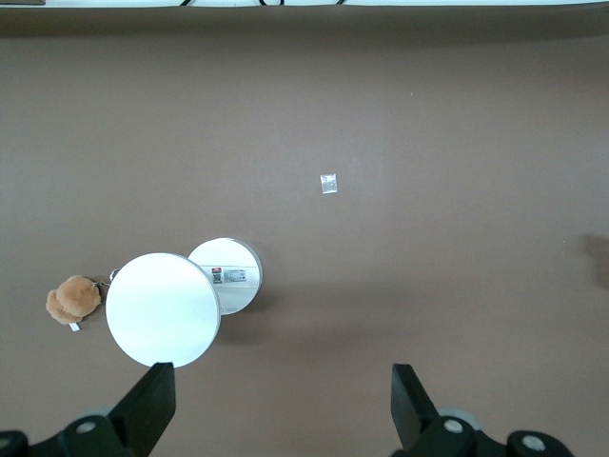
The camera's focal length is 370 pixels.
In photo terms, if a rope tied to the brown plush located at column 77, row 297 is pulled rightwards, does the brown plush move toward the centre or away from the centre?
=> toward the centre
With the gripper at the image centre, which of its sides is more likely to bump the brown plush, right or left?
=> left
